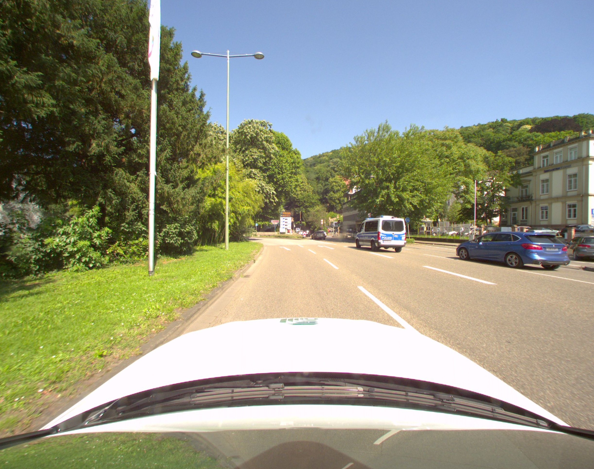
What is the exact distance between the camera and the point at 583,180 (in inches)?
1291

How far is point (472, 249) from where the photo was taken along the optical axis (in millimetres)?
12111

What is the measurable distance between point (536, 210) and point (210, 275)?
175 ft

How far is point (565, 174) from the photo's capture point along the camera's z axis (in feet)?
114

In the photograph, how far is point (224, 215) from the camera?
17.1m

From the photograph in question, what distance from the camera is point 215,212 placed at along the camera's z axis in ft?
54.0

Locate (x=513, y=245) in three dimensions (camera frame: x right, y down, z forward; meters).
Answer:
(9.12, 0.43, 9.97)

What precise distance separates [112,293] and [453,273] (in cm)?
951

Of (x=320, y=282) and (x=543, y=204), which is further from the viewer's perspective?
(x=543, y=204)

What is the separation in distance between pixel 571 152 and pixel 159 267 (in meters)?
53.5

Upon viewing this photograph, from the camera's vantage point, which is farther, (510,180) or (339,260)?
(510,180)

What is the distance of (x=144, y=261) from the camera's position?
900 centimetres

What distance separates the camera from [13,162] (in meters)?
10.2

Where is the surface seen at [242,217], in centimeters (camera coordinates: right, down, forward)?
(-550, -166, 2339)

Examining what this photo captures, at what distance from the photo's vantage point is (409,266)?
9285 millimetres

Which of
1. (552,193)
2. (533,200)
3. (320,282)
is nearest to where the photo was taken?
(320,282)

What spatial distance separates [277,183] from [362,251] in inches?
1838

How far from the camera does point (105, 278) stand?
646cm

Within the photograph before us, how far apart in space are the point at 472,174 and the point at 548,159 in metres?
11.6

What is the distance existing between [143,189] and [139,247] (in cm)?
221

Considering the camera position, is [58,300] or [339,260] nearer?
[58,300]

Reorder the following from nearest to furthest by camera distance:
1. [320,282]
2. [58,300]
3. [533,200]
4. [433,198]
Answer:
[58,300]
[320,282]
[433,198]
[533,200]

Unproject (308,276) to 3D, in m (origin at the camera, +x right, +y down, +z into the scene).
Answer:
(0.36, 1.35, 7.80)
